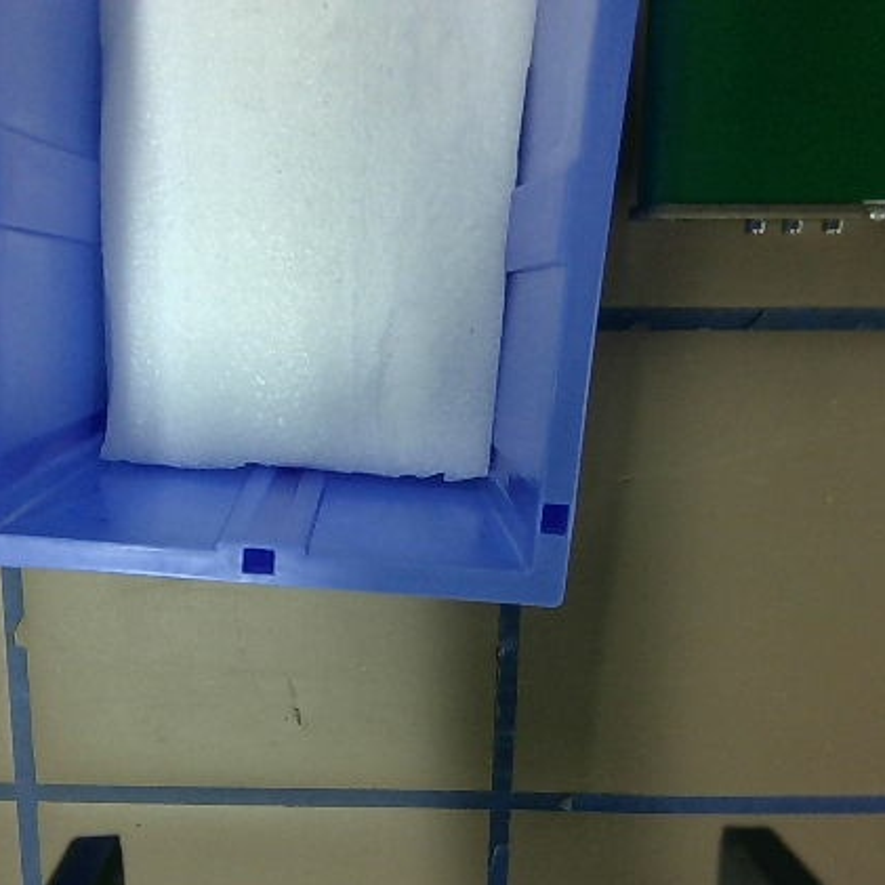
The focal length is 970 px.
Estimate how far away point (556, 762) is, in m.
0.482
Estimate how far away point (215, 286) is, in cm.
39.4
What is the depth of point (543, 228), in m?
0.335
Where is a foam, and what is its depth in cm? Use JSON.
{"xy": [312, 152], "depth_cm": 38.2}
